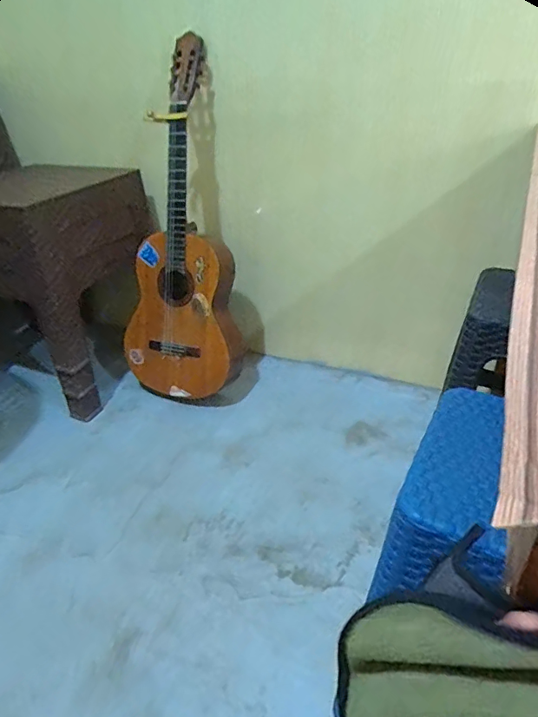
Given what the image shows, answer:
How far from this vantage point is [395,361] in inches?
63.41

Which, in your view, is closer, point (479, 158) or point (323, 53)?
point (479, 158)

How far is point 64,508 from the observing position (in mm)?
1173

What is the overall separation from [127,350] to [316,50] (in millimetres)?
1069

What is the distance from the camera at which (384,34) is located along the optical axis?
1370mm

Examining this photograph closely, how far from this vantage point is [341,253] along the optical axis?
1.592 m

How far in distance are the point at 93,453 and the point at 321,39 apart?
1362mm

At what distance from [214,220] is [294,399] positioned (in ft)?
2.034

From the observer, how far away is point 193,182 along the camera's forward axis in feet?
5.005

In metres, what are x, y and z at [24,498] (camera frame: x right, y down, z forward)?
(-0.617, 0.354, 1.231)

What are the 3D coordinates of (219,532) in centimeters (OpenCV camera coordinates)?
(-10.8, 38.2, 107.1)

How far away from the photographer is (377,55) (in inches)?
55.94

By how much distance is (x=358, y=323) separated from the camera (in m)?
1.637

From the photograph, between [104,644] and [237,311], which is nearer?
[104,644]

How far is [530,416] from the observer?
235 millimetres

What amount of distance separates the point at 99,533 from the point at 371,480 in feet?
2.111

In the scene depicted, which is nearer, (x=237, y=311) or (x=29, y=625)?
(x=29, y=625)

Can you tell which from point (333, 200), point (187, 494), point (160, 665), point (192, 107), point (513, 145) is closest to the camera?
point (160, 665)

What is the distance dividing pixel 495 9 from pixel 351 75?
452mm

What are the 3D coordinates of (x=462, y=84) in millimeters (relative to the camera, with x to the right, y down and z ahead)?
(504, -712, 1267)

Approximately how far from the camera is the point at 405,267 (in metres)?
1.532

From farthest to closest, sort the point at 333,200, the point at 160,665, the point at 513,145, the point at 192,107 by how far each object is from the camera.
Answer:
1. the point at 333,200
2. the point at 192,107
3. the point at 513,145
4. the point at 160,665

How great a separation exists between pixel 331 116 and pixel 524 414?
4.889 ft
